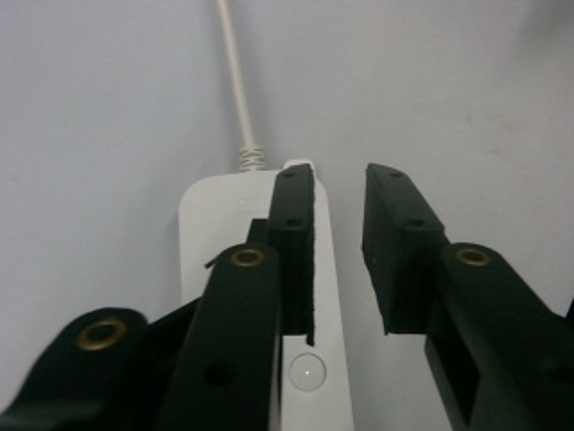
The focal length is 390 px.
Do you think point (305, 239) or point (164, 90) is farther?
point (164, 90)

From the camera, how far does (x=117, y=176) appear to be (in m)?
0.216

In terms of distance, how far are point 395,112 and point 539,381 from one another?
0.188m

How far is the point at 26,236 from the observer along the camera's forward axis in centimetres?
21.2

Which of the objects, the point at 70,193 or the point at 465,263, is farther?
the point at 70,193

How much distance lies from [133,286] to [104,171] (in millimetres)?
65

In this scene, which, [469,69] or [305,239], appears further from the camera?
[469,69]

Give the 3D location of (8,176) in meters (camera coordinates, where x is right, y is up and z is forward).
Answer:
(-0.150, 0.021, 0.219)

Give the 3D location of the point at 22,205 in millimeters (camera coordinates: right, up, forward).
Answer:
(-141, 5, 216)

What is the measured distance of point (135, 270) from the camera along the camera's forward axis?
0.205 metres

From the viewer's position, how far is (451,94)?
0.708 ft

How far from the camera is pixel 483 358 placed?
0.056m

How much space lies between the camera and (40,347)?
0.658 ft

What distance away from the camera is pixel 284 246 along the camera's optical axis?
84 millimetres

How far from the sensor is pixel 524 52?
21.8 centimetres

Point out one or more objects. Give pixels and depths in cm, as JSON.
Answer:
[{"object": "strip", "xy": [217, 207], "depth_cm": 17.7}]

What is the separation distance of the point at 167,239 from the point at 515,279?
174 mm
